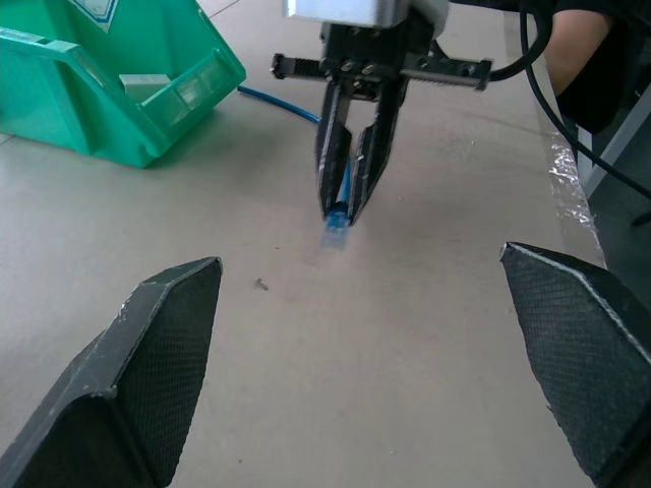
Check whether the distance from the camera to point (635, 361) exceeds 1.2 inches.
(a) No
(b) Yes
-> (b) Yes
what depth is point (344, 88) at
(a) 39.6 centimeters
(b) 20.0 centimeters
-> (b) 20.0 centimeters
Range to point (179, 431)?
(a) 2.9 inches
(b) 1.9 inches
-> (a) 2.9 inches
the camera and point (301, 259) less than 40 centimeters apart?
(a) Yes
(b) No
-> (a) Yes
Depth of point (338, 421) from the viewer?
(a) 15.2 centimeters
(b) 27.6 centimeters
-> (a) 15.2 centimeters
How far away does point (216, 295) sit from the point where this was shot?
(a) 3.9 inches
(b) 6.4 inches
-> (a) 3.9 inches
